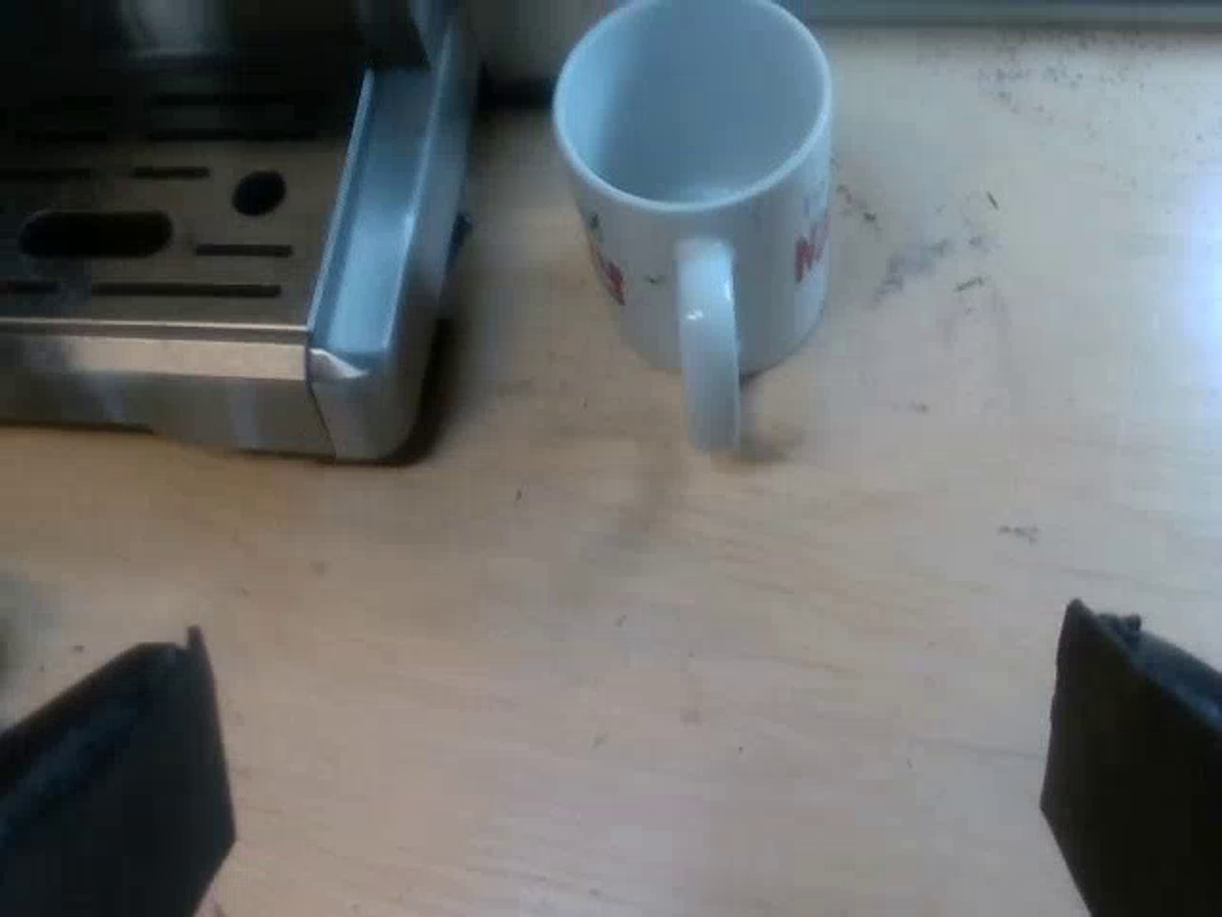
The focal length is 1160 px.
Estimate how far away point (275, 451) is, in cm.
42.4
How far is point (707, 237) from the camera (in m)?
0.335
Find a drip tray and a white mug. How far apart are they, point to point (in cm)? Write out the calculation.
Drip tray: at (373, 249), depth: about 38.4 cm
White mug: at (697, 170), depth: about 40.6 cm
Gap in the image plane: about 11.2 cm
Depth gap = 40.6 - 38.4 = 2.2 cm
Straight-line distance = sqrt(gap in the image plane^2 + depth gap^2) = sqrt(11.2^2 + 2.2^2) = 11.4 cm
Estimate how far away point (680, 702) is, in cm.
36.5
